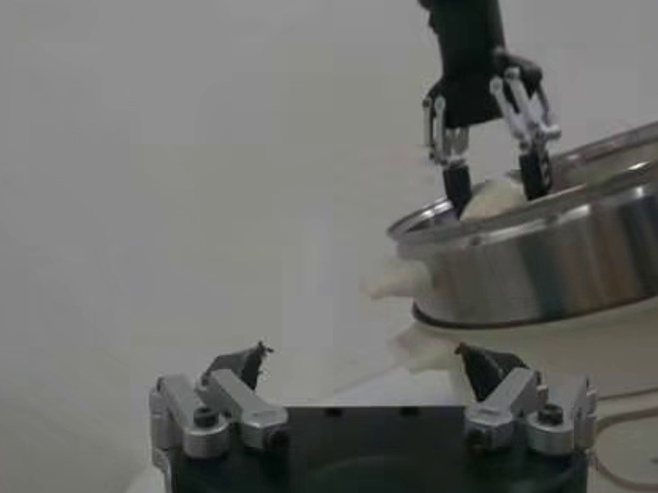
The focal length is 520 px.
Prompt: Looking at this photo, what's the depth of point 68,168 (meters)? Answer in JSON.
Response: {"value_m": 0.691}

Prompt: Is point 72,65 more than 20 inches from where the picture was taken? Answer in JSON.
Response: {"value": true}

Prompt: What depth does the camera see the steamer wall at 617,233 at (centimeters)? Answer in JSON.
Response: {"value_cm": 27.6}

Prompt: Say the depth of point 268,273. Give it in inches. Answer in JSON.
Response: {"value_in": 28.5}

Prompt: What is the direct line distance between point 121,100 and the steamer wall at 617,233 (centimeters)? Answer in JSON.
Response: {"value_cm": 62.0}

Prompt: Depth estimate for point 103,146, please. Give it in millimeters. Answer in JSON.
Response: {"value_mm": 690}

